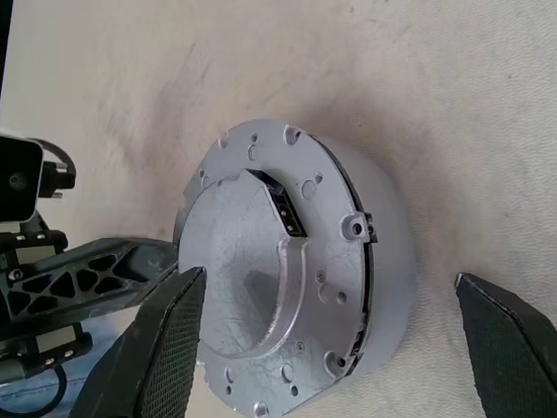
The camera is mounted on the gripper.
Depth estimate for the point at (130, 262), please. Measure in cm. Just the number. 13.5
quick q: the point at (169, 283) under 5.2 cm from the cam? Nope.
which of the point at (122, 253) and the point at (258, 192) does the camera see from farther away point at (122, 253)
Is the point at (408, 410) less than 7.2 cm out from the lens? Nope.
